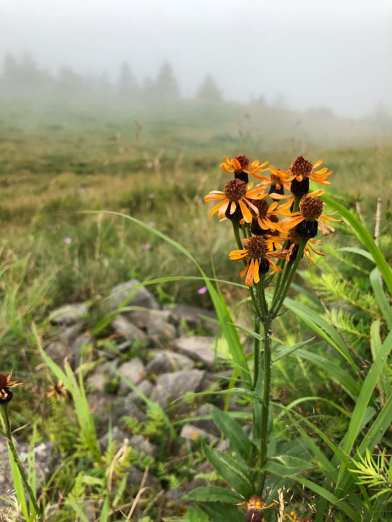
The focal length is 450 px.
Depth order question: does the green stem near (x=265, y=400) come after the orange flower near (x=310, y=218) going away from the camera? (Y/N)

Y

Tell me the distance from the viewpoint to the orange wildflower cluster.

Approximately 277 mm.

Looking at this photo, what's the depth of the wilted orange flower near (x=235, y=199)?

Looks like 263 mm.

Depth reading at the spot at pixel (x=336, y=400)?

Roughly 402 mm.

closest to cam between the spot at pixel (x=283, y=429) and the spot at pixel (x=299, y=224)?

It's the spot at pixel (x=299, y=224).

Find the depth of the spot at pixel (x=308, y=217).

Close to 246 mm.

